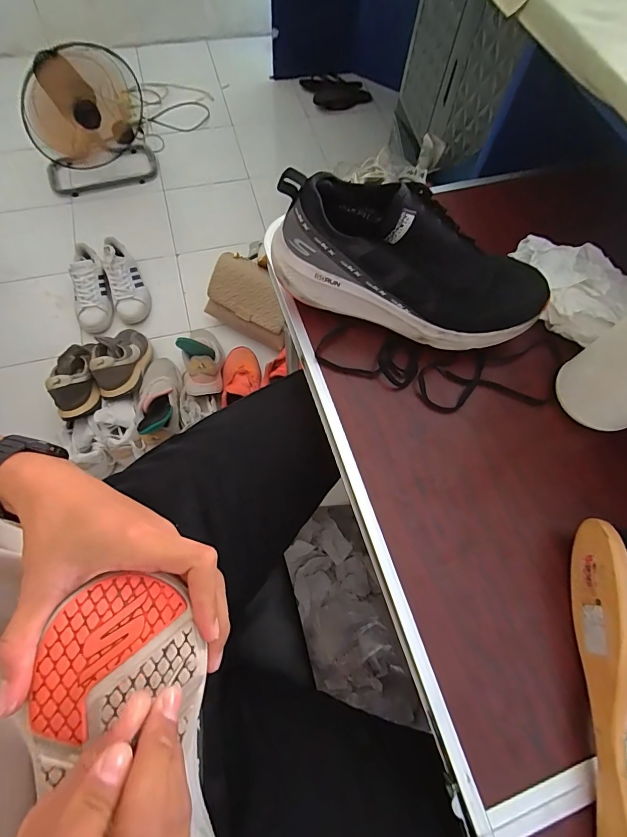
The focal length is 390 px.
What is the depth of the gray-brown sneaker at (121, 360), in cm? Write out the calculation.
Opposite edges: (122, 330), (122, 397)
Actual size parallel to the image plane ≈ 16.7 cm
Apparent size = 397 - 330 = 67 px
Distance = focal length · actual size / apparent size = 390 · 16.7 / 67 = 97.2 cm
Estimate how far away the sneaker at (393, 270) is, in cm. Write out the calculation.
Opposite edges: (284, 217), (546, 306)
Actual size parallel to the image plane ≈ 26.9 cm
Apparent size = √((546 - 284)² + (306 - 217)²) = 277 px
Distance = focal length · actual size / apparent size = 390 · 26.9 / 277 = 37.9 cm
